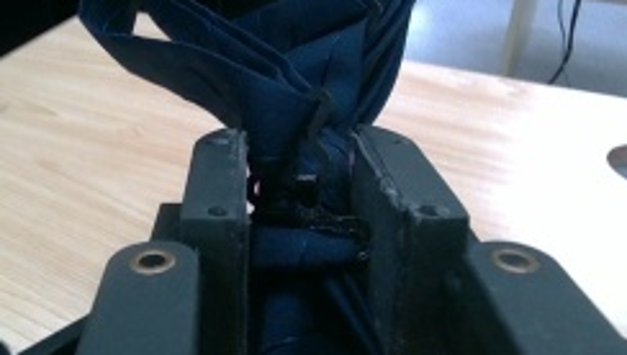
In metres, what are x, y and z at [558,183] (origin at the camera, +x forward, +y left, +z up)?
(0.374, -0.155, -0.003)

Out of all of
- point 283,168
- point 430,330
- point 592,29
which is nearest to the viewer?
point 430,330

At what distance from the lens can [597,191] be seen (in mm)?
368

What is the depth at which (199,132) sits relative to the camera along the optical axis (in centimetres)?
41.5

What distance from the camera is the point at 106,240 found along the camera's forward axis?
1.084 ft

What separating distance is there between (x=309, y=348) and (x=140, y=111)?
0.386 metres

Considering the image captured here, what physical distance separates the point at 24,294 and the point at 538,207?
1.002 feet

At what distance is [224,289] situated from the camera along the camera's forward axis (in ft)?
0.247

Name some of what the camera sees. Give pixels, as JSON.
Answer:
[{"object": "folded dark navy cloth", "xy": [253, 81]}]

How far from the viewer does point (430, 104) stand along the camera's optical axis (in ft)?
1.462

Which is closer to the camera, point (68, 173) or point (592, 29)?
point (68, 173)

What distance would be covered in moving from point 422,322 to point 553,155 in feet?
1.151

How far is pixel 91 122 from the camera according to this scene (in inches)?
16.89

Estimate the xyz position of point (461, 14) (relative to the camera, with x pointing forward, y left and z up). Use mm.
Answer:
(2120, -545, 612)

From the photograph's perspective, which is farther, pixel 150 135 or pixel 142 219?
pixel 150 135

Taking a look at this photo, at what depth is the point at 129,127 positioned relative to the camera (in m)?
0.422

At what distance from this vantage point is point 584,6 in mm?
2121

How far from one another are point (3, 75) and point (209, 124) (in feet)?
0.737
